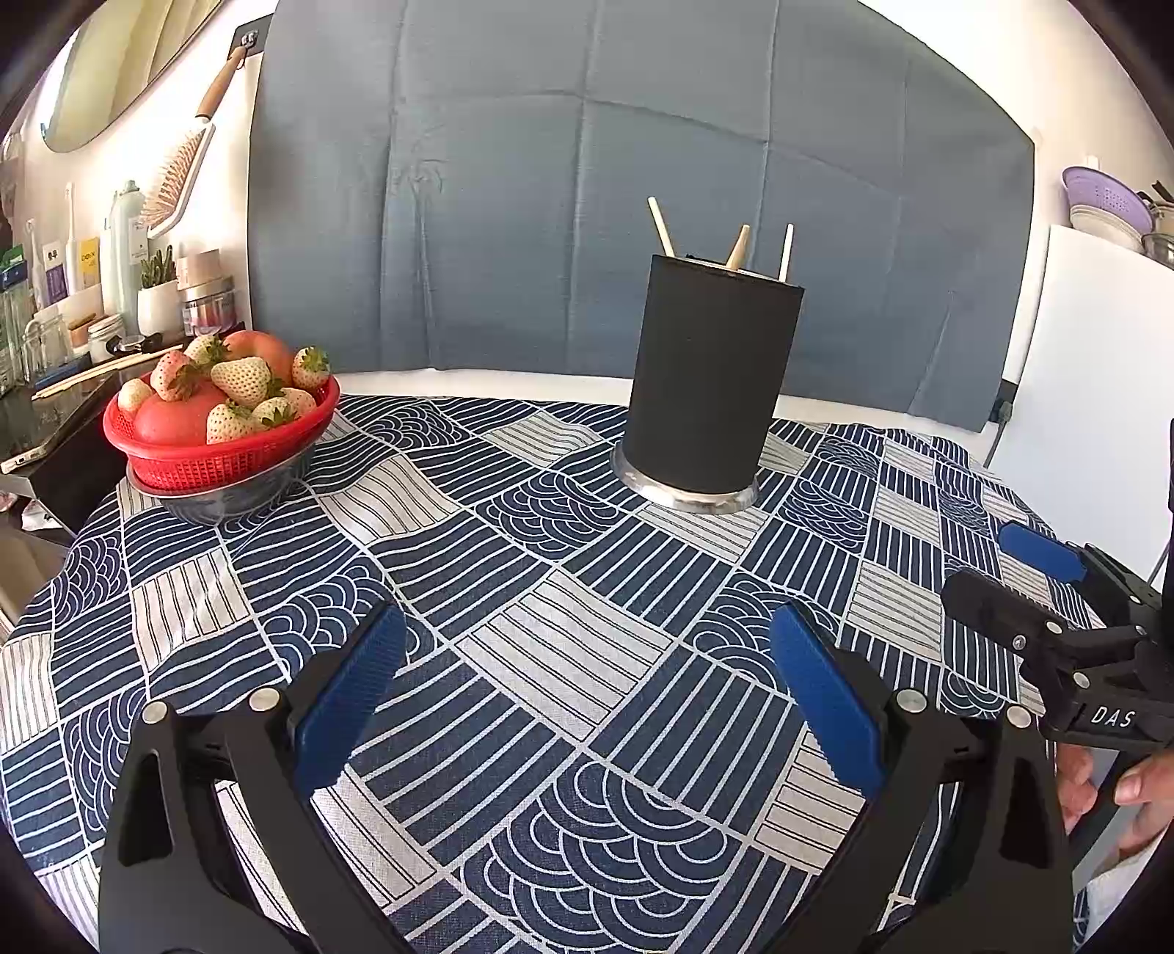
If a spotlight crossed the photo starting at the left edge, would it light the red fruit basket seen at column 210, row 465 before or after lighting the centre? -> before
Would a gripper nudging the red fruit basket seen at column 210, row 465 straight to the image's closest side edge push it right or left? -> left
